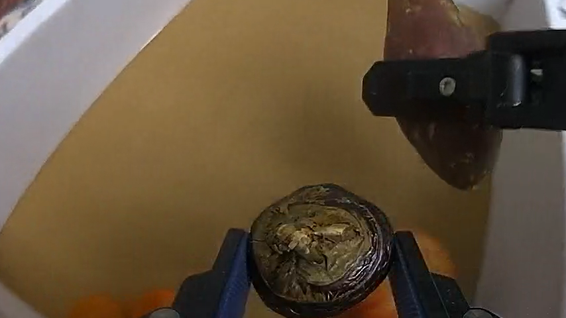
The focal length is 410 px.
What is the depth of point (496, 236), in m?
0.249
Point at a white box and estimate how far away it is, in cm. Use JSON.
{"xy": [71, 69], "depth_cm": 22.3}
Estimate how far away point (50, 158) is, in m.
0.232
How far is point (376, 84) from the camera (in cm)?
13.2
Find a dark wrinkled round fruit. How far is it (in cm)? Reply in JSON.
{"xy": [321, 261], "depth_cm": 9.9}
